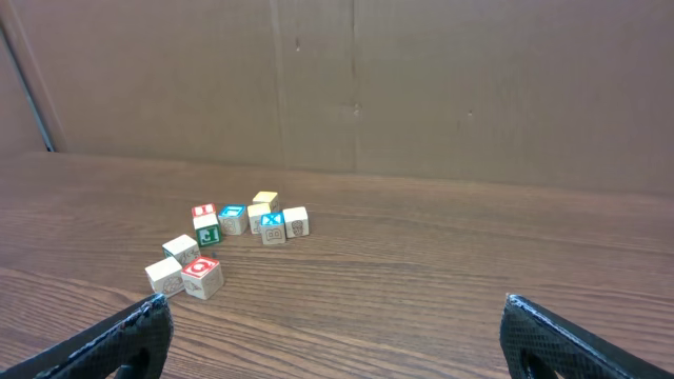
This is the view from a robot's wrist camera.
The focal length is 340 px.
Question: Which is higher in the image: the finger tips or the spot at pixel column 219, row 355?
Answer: the finger tips

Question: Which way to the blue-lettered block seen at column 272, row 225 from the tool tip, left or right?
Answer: left

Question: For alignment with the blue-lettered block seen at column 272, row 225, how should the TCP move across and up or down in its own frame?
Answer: left: 8.1 cm and down: 15.5 cm

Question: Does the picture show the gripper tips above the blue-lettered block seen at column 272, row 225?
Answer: no

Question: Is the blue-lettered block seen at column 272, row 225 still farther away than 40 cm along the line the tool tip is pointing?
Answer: no

